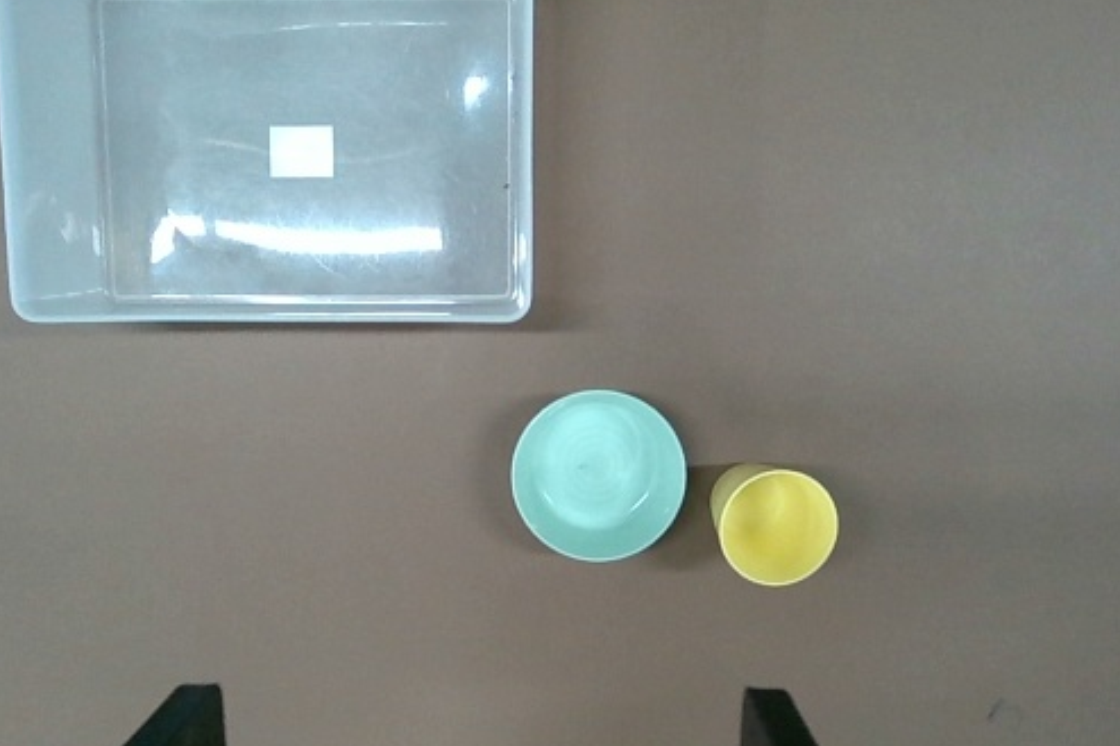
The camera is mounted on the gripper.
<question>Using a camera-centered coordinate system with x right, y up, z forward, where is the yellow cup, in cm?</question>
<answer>[16.3, -8.0, 59.4]</answer>
